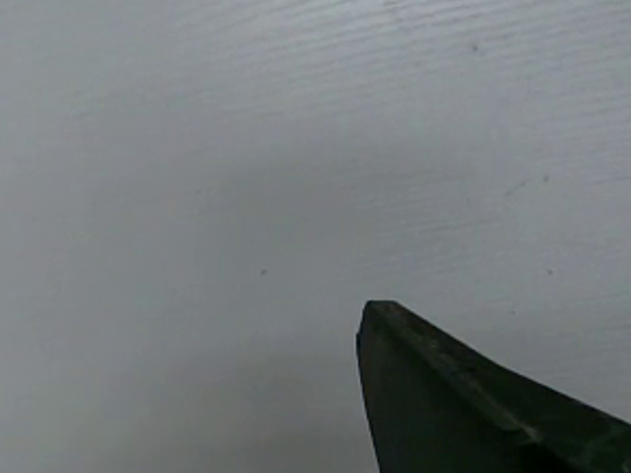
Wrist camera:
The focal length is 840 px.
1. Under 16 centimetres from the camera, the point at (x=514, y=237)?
Nope
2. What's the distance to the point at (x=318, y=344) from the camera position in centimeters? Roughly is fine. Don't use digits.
Thirty-four centimetres
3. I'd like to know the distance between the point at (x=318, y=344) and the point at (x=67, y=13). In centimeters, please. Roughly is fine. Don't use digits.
Seventeen centimetres
